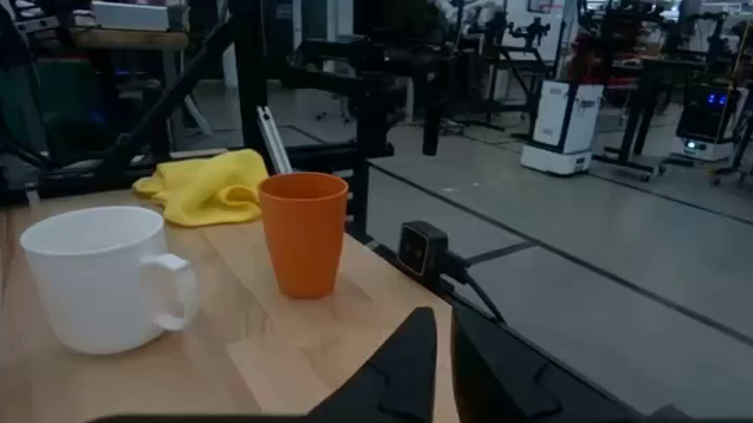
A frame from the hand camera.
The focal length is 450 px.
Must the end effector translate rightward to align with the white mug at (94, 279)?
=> no
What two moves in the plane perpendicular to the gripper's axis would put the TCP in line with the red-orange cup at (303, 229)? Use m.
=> To center the red-orange cup at (303, 229) on the tool axis, the gripper moves 0.102 m to the left and 0.056 m down.
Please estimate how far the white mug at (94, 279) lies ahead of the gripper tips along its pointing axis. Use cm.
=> I'd say 17.8 cm.
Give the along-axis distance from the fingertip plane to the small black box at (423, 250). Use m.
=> 0.330 m.
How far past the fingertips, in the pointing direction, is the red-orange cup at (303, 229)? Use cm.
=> Estimated 27.3 cm.
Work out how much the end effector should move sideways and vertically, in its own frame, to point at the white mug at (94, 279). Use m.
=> The alignment correction needed for the white mug at (94, 279) in the gripper's frame is 0.222 m to the left and 0.063 m down.
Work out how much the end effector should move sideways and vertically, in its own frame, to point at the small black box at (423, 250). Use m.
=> Move 0.003 m to the right and 0.095 m down.
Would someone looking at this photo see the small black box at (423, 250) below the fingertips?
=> No.
